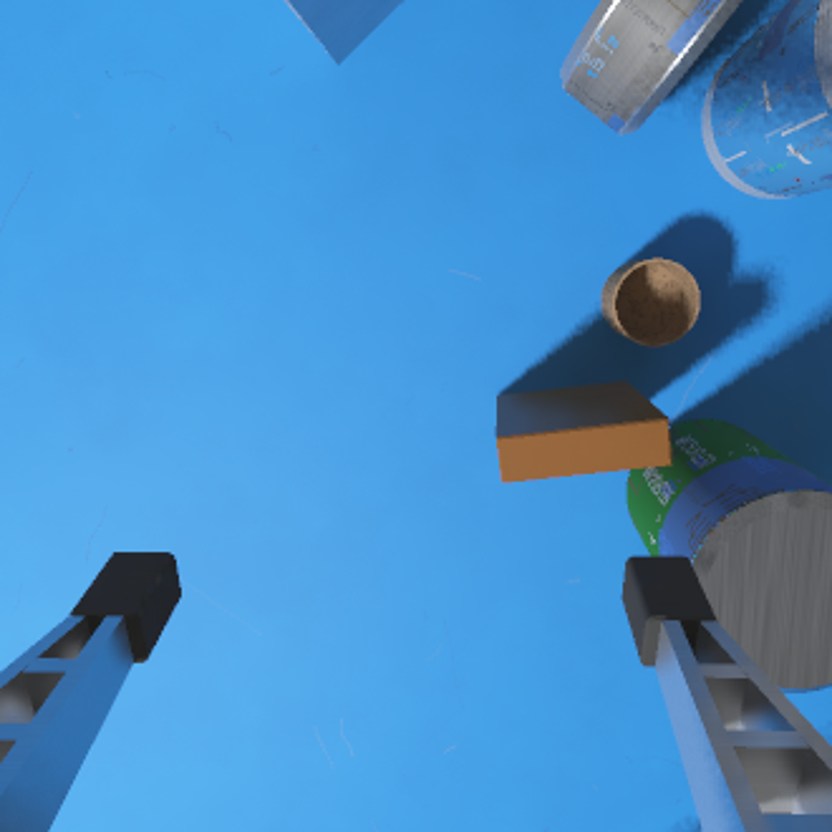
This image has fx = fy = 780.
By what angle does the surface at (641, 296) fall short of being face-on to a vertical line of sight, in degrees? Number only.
0

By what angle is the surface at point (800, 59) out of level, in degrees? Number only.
90

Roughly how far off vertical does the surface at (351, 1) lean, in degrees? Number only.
0

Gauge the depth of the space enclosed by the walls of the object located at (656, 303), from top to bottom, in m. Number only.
0.026

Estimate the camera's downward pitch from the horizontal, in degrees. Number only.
78

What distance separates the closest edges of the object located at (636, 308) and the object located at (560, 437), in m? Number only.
0.018

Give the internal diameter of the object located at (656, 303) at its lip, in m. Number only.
0.031

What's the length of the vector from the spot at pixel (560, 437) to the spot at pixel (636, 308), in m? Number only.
0.097

